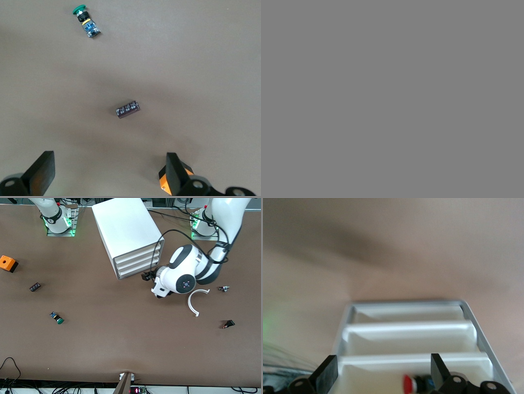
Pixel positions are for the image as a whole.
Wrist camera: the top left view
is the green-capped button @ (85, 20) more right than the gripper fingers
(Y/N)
N
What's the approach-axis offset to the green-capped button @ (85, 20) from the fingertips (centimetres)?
Approximately 33.4 cm
